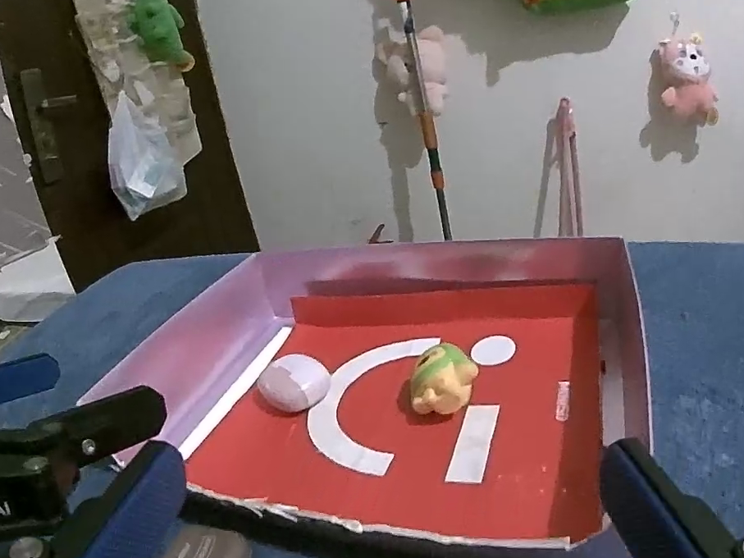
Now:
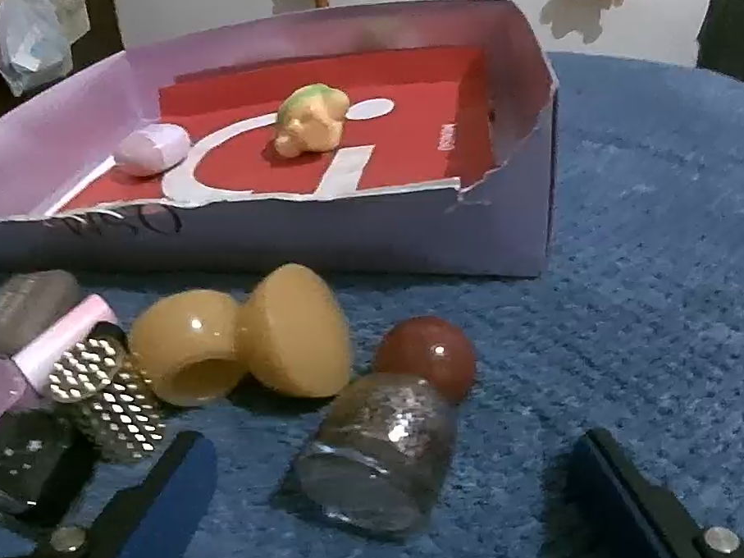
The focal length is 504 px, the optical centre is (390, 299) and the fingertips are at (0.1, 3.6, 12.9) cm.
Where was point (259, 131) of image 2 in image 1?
[392, 367]
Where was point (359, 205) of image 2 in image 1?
[489, 549]
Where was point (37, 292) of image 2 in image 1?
[218, 554]
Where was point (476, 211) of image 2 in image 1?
[578, 555]
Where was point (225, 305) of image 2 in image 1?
out of view
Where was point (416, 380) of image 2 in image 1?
out of view
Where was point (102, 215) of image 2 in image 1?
[277, 515]
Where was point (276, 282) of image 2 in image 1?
out of view
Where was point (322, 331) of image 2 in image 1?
out of view
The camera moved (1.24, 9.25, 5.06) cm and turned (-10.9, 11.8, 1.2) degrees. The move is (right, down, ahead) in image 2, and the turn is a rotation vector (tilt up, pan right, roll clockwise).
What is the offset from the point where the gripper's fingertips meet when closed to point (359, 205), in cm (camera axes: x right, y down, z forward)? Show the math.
Same point in image 1: (489, 549)
Lens distortion: too large to triangulate
Depth ≈ 15.3 cm
Right of the camera = (x − centre x) × depth / focal length = (359 − 390) × 15.3 / 504 = -0.9 cm
Down from the camera = (y − centre y) × depth / focal length = (205 − 299) × 15.3 / 504 = -2.9 cm
Offset = (right, down, depth) − fingertips = (-0.9, -2.9, 15.3) − (0.1, 3.6, 12.9) = (-1.0, -6.5, 2.4) cm
Between the fingers? no
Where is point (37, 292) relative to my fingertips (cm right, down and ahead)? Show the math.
Same point in image 1: (218, 554)
Lens distortion: too large to triangulate
Depth ≈ 17.1 cm
Right of the camera ≈ -14.6 cm
Down from the camera ≈ -0.3 cm
Offset = (right, down, depth) − fingertips = (-14.6, -0.3, 17.1) − (0.1, 3.6, 12.9) = (-14.7, -3.9, 4.2) cm
Between the fingers? no
